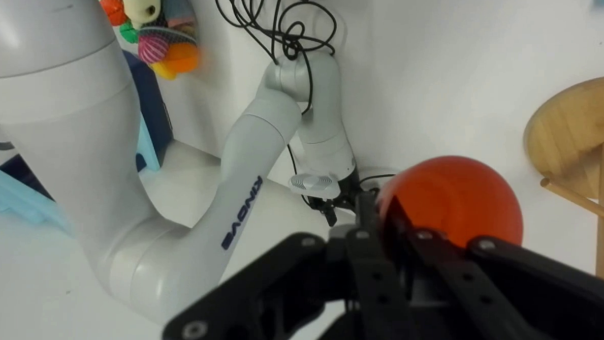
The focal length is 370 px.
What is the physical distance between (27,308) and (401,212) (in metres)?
0.726

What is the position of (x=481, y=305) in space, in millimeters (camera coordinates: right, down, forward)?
(42, 31, 86)

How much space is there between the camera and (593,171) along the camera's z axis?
1.419 feet

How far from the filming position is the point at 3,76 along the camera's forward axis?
0.215 meters

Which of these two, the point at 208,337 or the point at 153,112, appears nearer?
the point at 208,337

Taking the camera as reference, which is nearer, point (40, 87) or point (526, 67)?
point (40, 87)

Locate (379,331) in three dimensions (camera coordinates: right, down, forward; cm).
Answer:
(1.6, 3.3, 7.6)

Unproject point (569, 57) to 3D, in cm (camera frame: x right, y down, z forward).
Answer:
(27.5, -11.6, 38.3)

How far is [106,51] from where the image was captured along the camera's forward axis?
0.804 feet

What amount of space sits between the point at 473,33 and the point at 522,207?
0.862ft

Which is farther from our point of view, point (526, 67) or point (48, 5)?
point (526, 67)

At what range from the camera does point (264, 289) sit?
0.322ft

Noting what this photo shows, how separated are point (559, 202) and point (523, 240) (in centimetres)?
9.1

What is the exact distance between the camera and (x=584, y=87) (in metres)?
0.388

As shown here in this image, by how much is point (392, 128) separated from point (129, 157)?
1.208ft

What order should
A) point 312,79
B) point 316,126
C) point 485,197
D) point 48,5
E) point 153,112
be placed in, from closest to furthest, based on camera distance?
point 485,197
point 48,5
point 312,79
point 316,126
point 153,112

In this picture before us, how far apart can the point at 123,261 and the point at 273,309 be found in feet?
0.955

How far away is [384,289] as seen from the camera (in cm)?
9.2

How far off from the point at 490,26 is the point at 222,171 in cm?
33.0

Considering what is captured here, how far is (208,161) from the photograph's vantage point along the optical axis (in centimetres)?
84.7

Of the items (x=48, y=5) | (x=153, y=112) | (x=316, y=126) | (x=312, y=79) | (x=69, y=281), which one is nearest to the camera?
(x=48, y=5)

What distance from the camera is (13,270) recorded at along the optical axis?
673 millimetres

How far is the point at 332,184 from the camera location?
552mm
